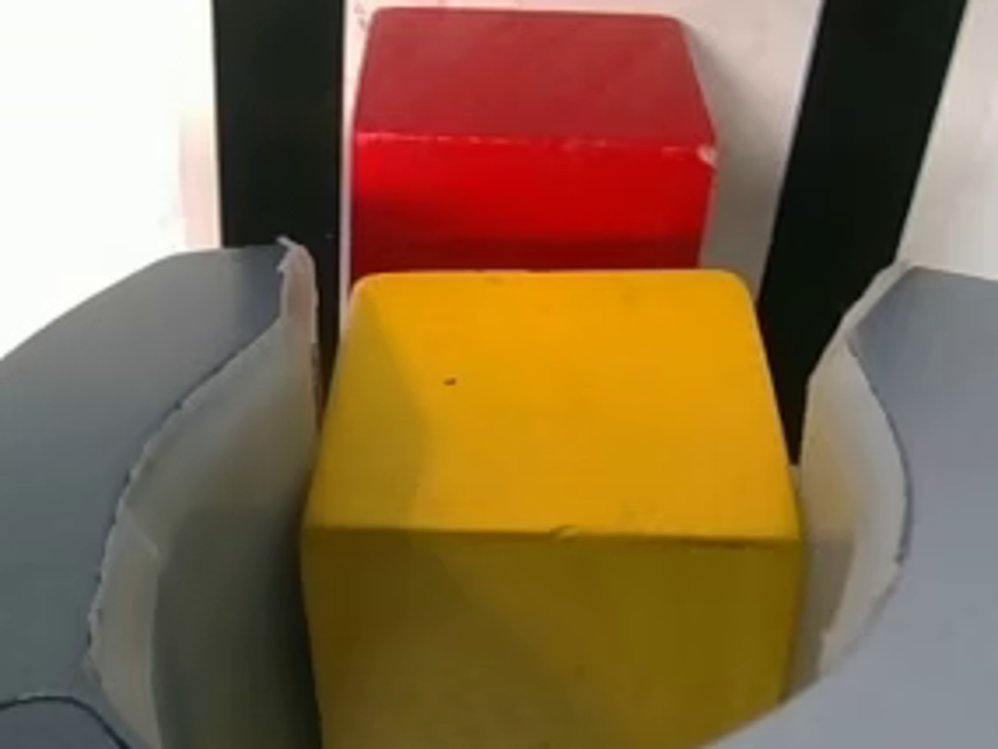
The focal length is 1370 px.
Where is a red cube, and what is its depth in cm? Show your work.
Pixel: (523, 138)
Edges: (355, 145), (712, 145)
Apparent size = 712 − 355 = 357 px
Physical size ≈ 3.9 cm
Distance from the camera = focal length × physical size ÷ apparent size = 1370 × 3.9 ÷ 357 = 15.0 cm
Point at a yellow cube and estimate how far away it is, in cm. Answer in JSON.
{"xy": [548, 523], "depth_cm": 10.9}
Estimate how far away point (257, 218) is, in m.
0.20
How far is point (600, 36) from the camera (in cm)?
17.2
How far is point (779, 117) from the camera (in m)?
0.18
